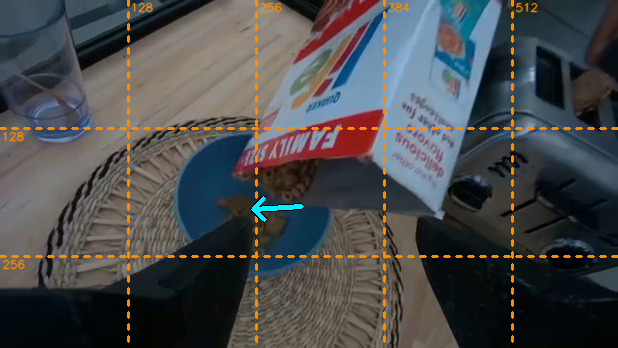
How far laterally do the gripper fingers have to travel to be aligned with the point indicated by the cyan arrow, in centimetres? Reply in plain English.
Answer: 7.4 cm left, roughly.
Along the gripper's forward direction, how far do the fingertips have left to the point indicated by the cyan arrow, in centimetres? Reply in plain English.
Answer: 21.6 cm from the fingertips.
